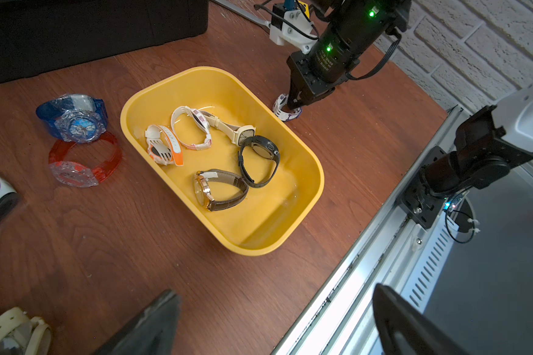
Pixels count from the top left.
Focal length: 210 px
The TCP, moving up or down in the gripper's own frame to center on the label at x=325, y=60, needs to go 92 mm up.
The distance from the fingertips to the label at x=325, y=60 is 283 mm.
